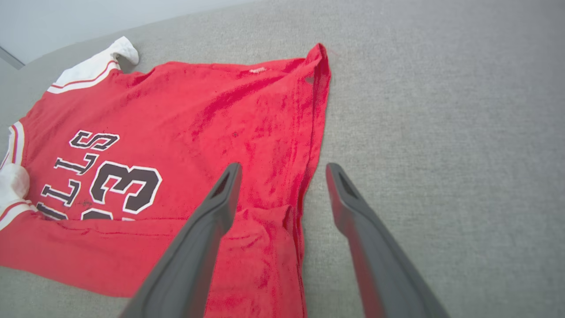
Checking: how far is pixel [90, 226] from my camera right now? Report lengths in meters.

Pixel [90, 226] lies at roughly 0.196 m from the camera.

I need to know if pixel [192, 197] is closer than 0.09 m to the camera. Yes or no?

No.

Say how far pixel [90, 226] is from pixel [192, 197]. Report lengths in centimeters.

As the crow flies, pixel [90, 226] to pixel [192, 197] is 10.7 cm.

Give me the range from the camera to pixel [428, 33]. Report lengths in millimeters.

Seen from the camera, pixel [428, 33] lies at a depth of 227 mm.

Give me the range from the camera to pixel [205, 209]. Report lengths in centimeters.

The camera is separated from pixel [205, 209] by 7.8 cm.

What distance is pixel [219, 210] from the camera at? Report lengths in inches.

The depth of pixel [219, 210] is 3.1 in.

